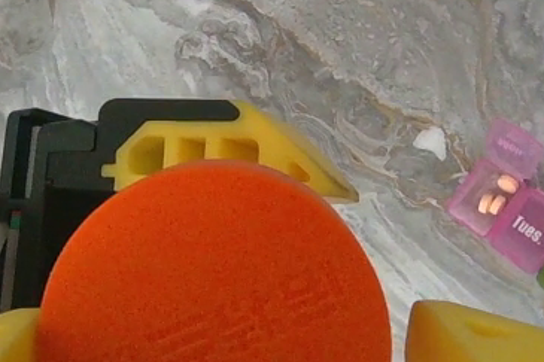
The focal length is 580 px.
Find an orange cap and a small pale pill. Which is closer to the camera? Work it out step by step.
Orange cap: at (215, 319), depth ~ 7.9 cm
Small pale pill: at (507, 182), depth ~ 31.8 cm
Compare the depths: 7.9 < 31.8
Closer: orange cap
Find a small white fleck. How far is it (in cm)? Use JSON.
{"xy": [429, 140], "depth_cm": 36.3}
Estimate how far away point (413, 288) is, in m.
0.356
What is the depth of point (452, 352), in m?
0.076
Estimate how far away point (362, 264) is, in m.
0.079
